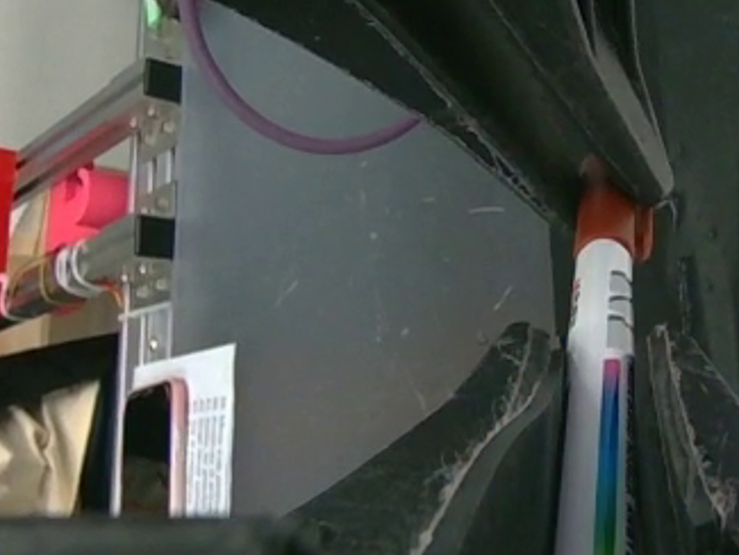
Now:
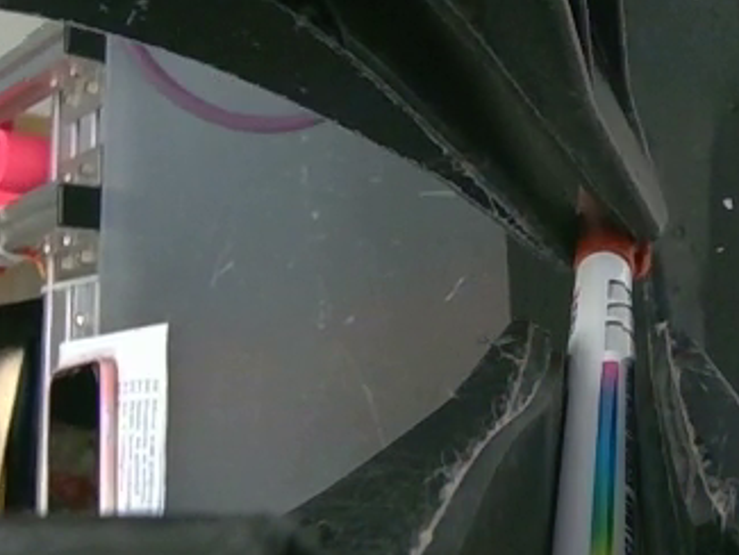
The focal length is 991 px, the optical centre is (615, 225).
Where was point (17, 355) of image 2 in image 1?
[93, 387]
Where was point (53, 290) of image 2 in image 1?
[129, 317]
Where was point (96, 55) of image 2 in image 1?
[173, 97]
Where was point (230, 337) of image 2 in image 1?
[294, 354]
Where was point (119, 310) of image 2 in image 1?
[190, 333]
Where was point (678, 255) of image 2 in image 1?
[711, 256]
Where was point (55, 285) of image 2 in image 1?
[131, 313]
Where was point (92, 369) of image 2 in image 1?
[164, 389]
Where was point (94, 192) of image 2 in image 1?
[168, 223]
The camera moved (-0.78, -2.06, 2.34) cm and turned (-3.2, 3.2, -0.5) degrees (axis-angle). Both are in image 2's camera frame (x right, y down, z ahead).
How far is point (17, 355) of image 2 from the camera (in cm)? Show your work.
Same point in image 1: (93, 387)
Lens distortion: too large to triangulate
Depth ≈ 85.0 cm
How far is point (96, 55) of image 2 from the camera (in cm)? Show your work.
Same point in image 1: (173, 97)
Lens distortion: small
Without the rotation = (173, 97) rotated by (3.2, -3.2, 0.5) degrees = (102, 32)
Disparity in y = 32 − 55 = -23 px
Pixels from centre = 32 − 225 = -193 px
Depth = (focal length × move down − pixels from centre × move ahead) / disparity = (991 × (-2.06) − (-193) × 2.34) / (-23) = (-2041.46 − (-451.62)) / (-23) = -1589.84 / (-23) = 69.1 cm
